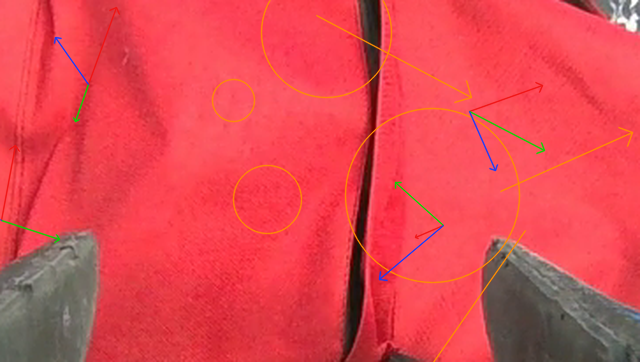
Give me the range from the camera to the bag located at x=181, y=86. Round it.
Looking through the camera, the bag located at x=181, y=86 is about 32 cm away.
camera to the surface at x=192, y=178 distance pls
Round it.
The depth at the surface at x=192, y=178 is 31 cm.
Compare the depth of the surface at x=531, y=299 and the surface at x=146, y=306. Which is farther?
Between the surface at x=531, y=299 and the surface at x=146, y=306, the greater distance from the camera belongs to the surface at x=146, y=306.
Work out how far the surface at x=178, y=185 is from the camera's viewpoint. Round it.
The camera sees the surface at x=178, y=185 at a depth of 31 cm.
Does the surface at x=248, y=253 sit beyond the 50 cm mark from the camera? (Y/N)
N
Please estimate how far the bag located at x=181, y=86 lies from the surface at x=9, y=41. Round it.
The actual distance between the bag located at x=181, y=86 and the surface at x=9, y=41 is close to 9 cm.
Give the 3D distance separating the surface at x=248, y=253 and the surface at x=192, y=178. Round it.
Measured in 3D, the distance from the surface at x=248, y=253 to the surface at x=192, y=178 is 4 cm.
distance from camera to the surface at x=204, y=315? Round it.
From the viewpoint of this photo, the surface at x=204, y=315 is 32 cm away.
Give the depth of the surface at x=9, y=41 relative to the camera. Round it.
From the viewpoint of this photo, the surface at x=9, y=41 is 35 cm away.
